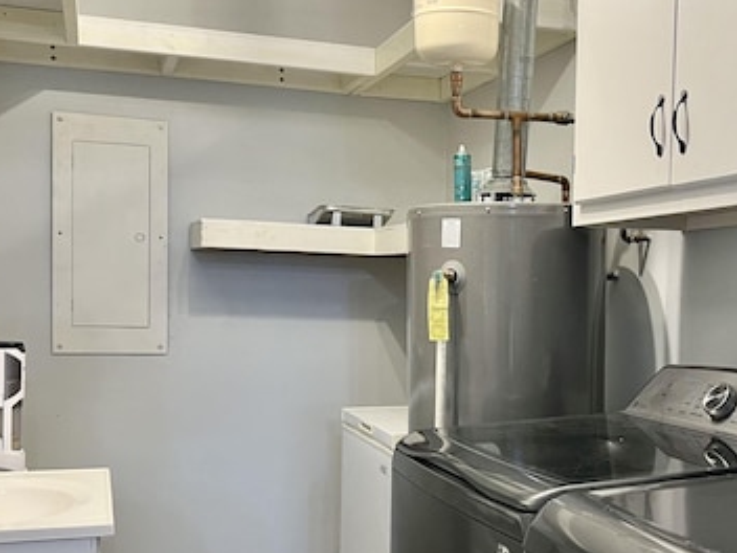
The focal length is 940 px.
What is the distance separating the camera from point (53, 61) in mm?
3651

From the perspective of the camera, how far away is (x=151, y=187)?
12.3ft

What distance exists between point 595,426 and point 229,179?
92.6 inches

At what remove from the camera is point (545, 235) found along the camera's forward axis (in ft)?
7.24

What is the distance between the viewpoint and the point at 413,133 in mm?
4018

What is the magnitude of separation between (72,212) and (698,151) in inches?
106

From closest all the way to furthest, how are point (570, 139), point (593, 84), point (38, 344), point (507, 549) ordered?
point (507, 549), point (593, 84), point (570, 139), point (38, 344)

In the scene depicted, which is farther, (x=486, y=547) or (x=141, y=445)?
(x=141, y=445)

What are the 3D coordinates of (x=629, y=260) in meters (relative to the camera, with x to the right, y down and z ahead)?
(0.69, -0.04, 2.42)

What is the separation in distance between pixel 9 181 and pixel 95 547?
79.9 inches

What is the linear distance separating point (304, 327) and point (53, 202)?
105 cm

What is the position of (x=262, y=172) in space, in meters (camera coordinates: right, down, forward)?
(-0.41, -0.41, 3.86)

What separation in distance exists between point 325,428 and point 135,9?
1770mm

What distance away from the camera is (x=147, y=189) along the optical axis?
3.74 meters

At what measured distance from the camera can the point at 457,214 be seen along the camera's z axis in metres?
2.28

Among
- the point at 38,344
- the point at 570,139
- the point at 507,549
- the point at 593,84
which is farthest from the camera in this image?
the point at 38,344

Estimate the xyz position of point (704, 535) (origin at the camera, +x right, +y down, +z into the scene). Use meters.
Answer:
(0.36, 0.28, 0.97)

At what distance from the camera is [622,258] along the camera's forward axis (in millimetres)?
2452

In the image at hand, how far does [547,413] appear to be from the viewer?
2.20 metres

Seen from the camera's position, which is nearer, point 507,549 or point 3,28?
point 507,549

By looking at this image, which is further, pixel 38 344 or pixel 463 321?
pixel 38 344

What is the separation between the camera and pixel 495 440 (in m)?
1.68

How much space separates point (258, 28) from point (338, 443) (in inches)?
66.3
